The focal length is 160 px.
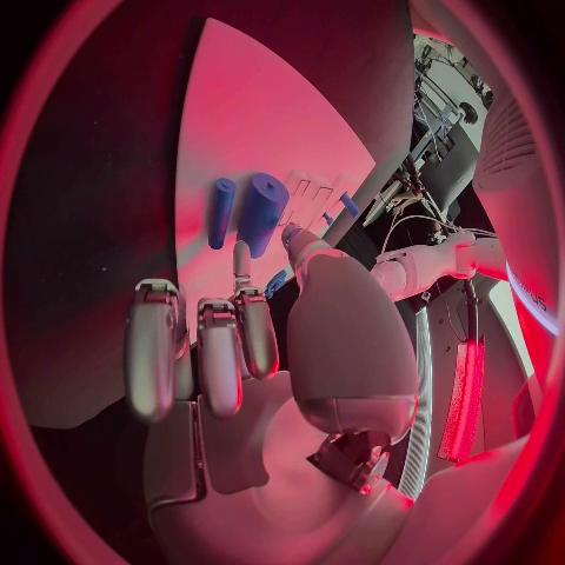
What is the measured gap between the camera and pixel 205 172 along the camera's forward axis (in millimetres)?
87

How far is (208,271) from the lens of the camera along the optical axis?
17.0cm

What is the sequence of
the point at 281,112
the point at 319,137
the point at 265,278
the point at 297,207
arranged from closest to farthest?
1. the point at 281,112
2. the point at 319,137
3. the point at 297,207
4. the point at 265,278

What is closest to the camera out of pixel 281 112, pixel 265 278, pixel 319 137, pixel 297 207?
pixel 281 112

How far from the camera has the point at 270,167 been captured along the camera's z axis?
0.121 meters

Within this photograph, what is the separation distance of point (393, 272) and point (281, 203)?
1.137ft

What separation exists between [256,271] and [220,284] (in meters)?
0.073

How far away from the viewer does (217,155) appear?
0.276 ft

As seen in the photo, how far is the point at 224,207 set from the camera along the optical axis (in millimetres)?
102

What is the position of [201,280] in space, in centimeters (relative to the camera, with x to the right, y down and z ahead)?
(-8.9, -0.1, 17.2)

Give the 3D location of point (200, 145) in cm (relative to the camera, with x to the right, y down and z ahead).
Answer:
(-4.5, -6.3, 7.2)

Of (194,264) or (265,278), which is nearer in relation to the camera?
(194,264)

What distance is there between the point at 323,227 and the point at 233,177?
0.275m

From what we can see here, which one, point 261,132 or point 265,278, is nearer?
point 261,132

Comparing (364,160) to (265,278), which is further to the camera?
(265,278)

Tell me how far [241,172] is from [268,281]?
279 mm

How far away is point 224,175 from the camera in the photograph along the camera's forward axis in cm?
9.9

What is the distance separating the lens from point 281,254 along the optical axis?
1.011 feet

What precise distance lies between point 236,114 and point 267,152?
0.132ft

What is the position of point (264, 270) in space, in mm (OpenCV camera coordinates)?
(-26, -18, 297)

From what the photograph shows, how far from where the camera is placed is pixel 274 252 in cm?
26.9

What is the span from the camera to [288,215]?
17.9 cm

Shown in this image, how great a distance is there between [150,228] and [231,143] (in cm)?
7.3
